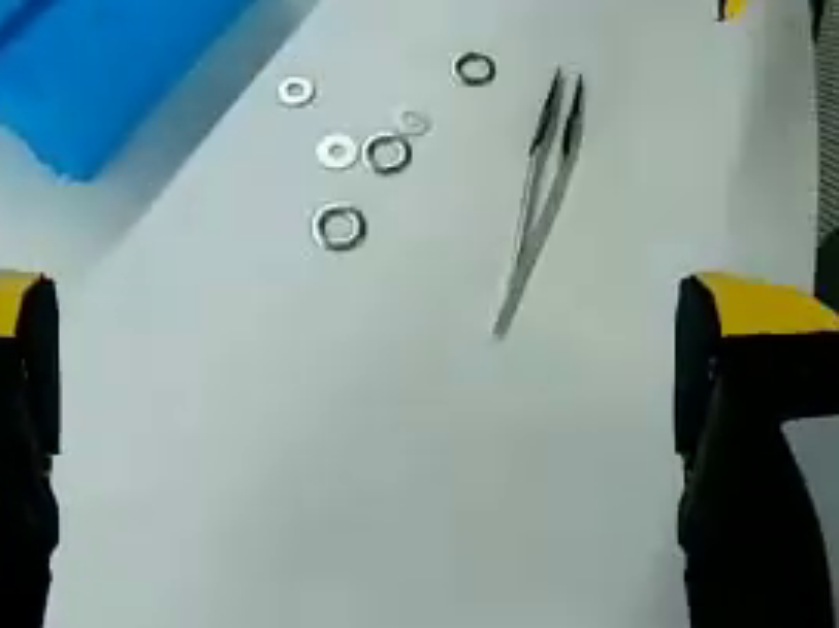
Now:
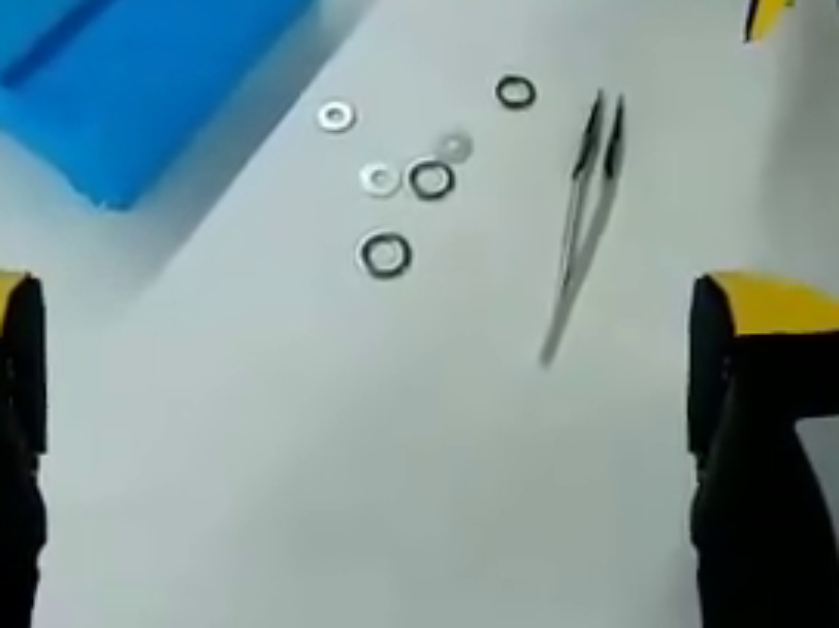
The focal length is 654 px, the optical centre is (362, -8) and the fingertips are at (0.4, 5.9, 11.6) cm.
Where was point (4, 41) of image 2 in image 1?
out of view
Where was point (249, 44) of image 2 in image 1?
[212, 19]
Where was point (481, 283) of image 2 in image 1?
[437, 258]
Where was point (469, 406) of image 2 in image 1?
[426, 384]
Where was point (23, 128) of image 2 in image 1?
out of view
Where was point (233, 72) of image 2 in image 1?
[195, 46]
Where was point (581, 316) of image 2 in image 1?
[535, 290]
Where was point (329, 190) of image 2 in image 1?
[287, 163]
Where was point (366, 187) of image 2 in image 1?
[324, 160]
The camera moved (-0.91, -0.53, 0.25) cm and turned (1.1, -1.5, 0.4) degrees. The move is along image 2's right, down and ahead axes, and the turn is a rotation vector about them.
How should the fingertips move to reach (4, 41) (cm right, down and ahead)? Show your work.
In image 1: out of view, so can't triangulate
Depth by eye: about 28.1 cm
Right of the camera: about -17.2 cm
Down from the camera: about 2.4 cm
Offset = (right, down, depth) - fingertips = (-17.2, 2.4, 28.1) - (0.4, 5.9, 11.6) = (-17.6, -3.5, 16.5) cm
If I closed now, would that point be between the fingertips? no
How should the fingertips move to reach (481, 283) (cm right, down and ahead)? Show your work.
In image 1: (437, 258)
Lens distortion: too large to triangulate
Depth by eye: about 21.0 cm
Right of the camera: about 4.2 cm
Down from the camera: about 10.2 cm
Offset = (right, down, depth) - fingertips = (4.2, 10.2, 21.0) - (0.4, 5.9, 11.6) = (3.8, 4.3, 9.4) cm
If I closed now, would that point be between the fingertips? no
